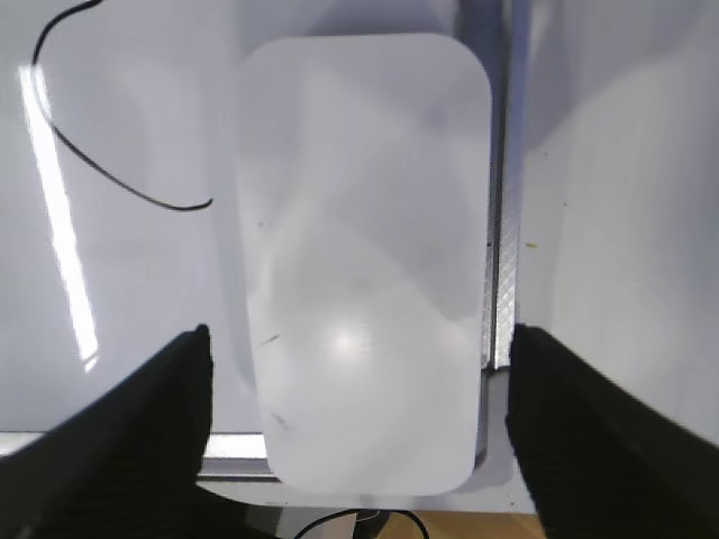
depth at point [460, 131] (m) ... 0.13
point [127, 78] camera distance (m) ... 0.16
farther item, point [78, 73] vs point [466, 248] ... point [78, 73]
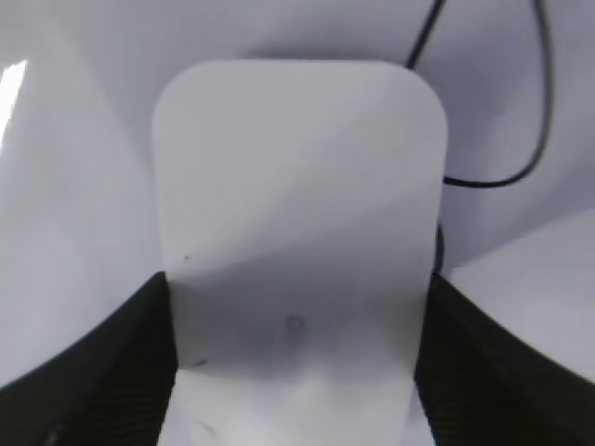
depth at point [518, 156] (m) ... 0.13
point [44, 349] camera distance (m) ... 0.19
farther item, point [429, 336] vs point [35, 277] ... point [35, 277]
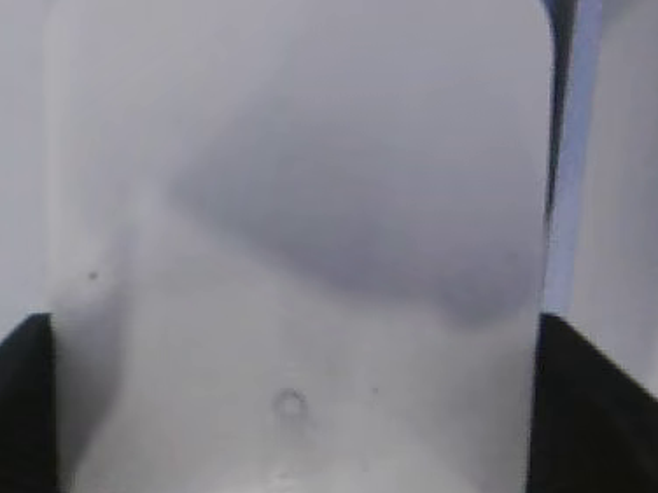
depth at point [28, 256] (m) ... 0.15
point [158, 226] camera distance (m) ... 0.10
